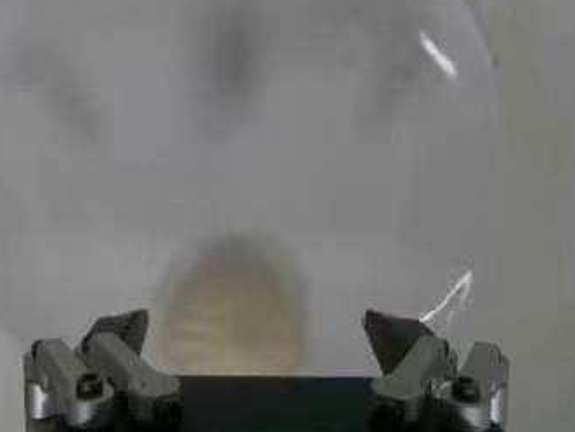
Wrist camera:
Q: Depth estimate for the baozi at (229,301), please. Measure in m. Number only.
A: 0.330
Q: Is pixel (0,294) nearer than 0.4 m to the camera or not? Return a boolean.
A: true
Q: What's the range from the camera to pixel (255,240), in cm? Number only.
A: 33.1
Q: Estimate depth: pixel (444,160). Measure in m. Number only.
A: 0.356
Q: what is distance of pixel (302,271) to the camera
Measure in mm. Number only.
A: 341
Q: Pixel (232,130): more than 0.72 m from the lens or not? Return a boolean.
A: false
